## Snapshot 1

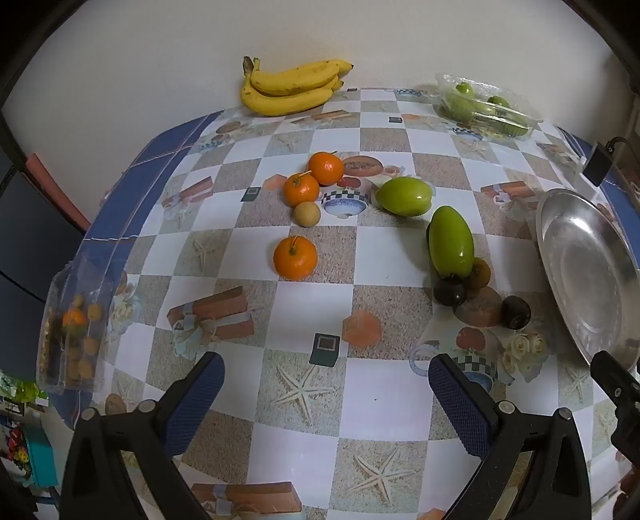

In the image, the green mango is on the right.
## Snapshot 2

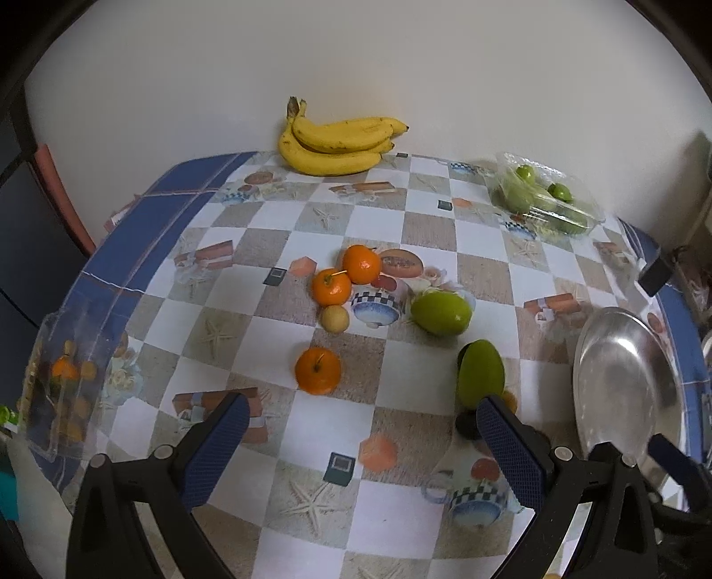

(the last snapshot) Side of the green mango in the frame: right.
